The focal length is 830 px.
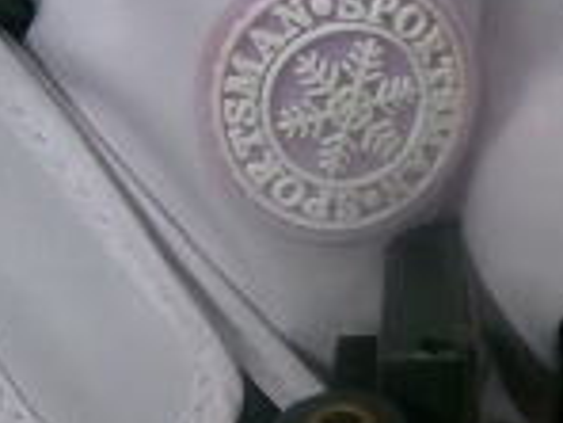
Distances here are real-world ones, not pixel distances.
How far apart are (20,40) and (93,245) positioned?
23 millimetres

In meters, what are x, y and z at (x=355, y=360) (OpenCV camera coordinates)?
(0.007, 0.014, 0.080)

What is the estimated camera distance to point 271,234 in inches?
3.28

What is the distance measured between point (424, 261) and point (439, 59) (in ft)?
0.06

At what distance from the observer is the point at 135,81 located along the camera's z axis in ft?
0.28

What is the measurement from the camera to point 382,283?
8.5 cm

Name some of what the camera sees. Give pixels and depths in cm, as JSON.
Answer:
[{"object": "round snowflake badge", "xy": [332, 97], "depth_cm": 8.0}]

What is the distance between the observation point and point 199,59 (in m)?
0.08

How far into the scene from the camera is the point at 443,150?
81mm

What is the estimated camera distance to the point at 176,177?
8.4cm

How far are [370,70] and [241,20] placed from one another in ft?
0.04

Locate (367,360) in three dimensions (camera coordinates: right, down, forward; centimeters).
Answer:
(0.8, 1.4, 8.0)

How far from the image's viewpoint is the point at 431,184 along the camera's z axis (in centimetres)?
8.3

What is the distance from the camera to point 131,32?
0.08 metres

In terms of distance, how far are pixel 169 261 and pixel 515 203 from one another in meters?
0.03
